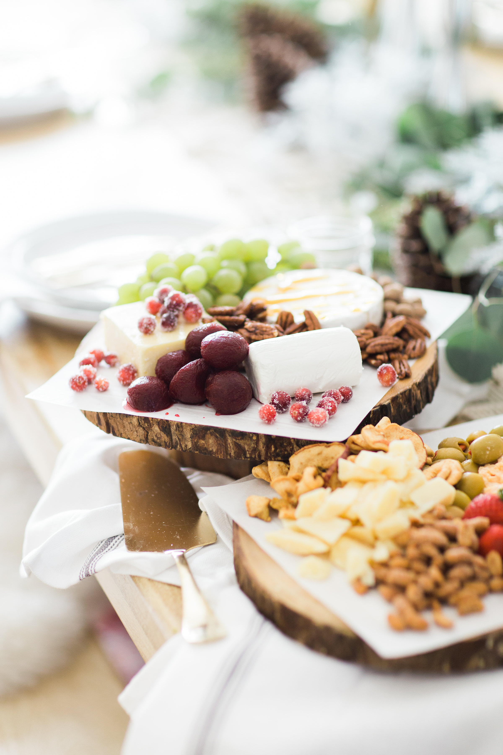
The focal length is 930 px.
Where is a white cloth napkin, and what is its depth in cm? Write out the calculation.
Location: (98, 524)
Opposite edges: (35, 507), (226, 548)
Size in pixels = √((226 − 35)² + (548 − 507)²) = 195 px
Actual size ≈ 15.8 cm
Depth = focal length × actual size / size in pixels = 930 × 15.8 / 195 = 75.4 cm
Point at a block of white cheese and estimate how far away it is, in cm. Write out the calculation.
Location: (323, 297)
Opposite edges: (250, 290), (381, 302)
Size in pixels = √((381 − 250)² + (302 − 290)²) = 132 px
Actual size ≈ 12.3 cm
Depth = focal length × actual size / size in pixels = 930 × 12.3 / 132 = 86.7 cm
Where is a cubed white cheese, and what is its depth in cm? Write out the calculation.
Location: (305, 362)
Opposite edges: (247, 371), (360, 353)
Size in pixels = √((360 − 247)² + (371 − 353)²) = 114 px
Actual size ≈ 9.3 cm
Depth = focal length × actual size / size in pixels = 930 × 9.3 / 114 = 75.9 cm
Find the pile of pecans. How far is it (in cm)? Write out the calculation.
Location: (257, 318)
Opposite edges: (203, 318), (320, 326)
Size in pixels = √((320 − 203)² + (326 − 318)²) = 117 px
Actual size ≈ 10.4 cm
Depth = focal length × actual size / size in pixels = 930 × 10.4 / 117 = 82.7 cm
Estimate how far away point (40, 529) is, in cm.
76.8
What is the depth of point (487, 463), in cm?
72.6
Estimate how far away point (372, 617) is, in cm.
61.2
